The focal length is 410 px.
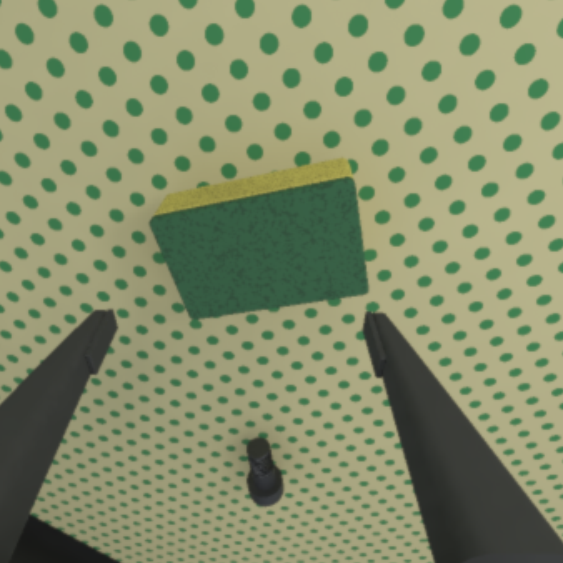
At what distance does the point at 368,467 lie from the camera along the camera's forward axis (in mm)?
367

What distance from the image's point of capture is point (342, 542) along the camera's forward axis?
0.449m

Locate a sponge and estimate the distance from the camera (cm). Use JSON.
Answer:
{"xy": [265, 240], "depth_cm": 20.0}

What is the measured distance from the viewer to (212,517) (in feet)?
1.411

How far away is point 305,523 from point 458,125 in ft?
1.318

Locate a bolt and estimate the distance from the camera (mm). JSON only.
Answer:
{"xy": [264, 473], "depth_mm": 336}

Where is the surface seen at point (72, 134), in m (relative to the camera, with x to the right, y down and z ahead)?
(-0.109, -0.077, 0.205)

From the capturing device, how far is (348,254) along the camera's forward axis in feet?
0.668

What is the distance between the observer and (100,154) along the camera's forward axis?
0.211m

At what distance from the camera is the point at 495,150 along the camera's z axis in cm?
20.6

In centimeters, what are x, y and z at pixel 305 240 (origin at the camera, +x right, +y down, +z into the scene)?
(1.1, -2.0, 20.0)

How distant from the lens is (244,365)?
0.982ft

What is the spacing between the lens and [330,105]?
0.195 metres
